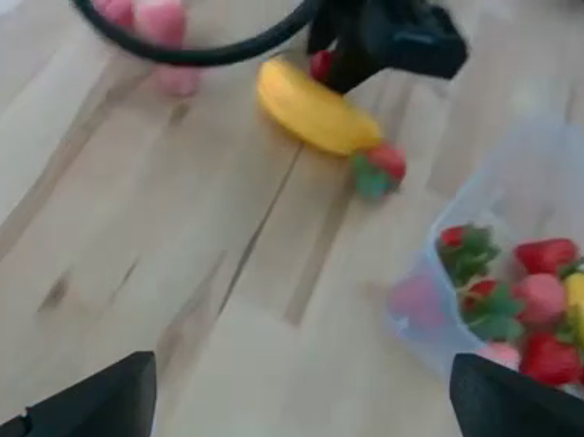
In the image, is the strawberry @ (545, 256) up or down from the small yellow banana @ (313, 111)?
down

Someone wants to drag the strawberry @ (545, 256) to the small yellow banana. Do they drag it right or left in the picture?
left

